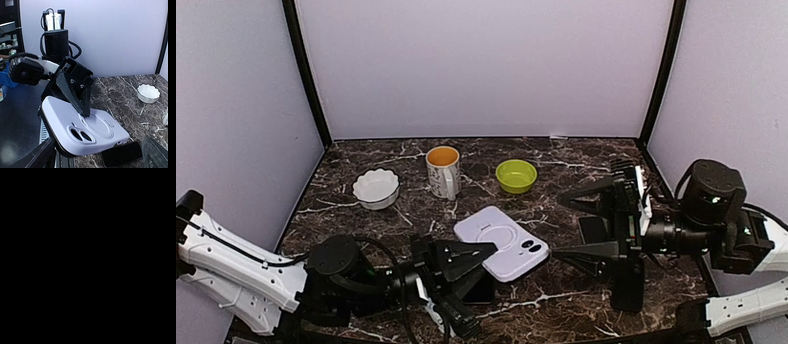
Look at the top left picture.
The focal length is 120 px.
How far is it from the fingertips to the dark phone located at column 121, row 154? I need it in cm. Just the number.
33.4
